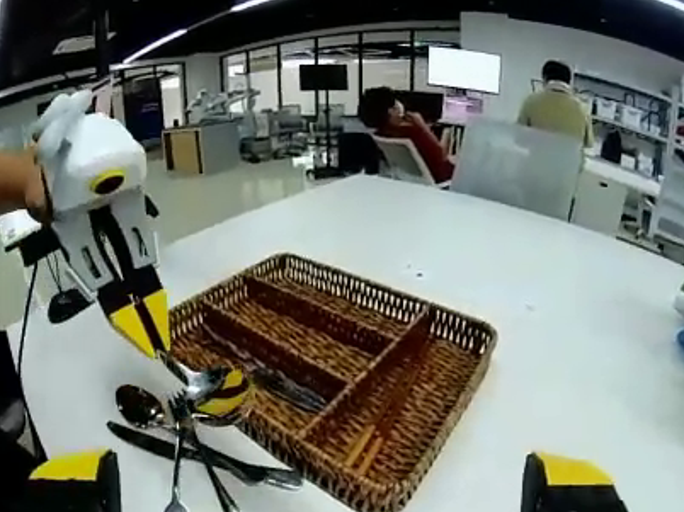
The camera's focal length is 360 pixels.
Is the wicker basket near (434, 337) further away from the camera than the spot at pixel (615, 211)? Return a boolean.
false
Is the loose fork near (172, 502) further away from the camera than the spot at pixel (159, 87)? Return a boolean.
false
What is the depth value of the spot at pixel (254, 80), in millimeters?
roughly 6097 millimeters
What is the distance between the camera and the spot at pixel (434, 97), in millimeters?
roughly 4146 millimeters
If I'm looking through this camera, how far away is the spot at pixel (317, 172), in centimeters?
roughly 464.6 centimeters
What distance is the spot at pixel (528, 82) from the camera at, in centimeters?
roughly 410.5 centimeters
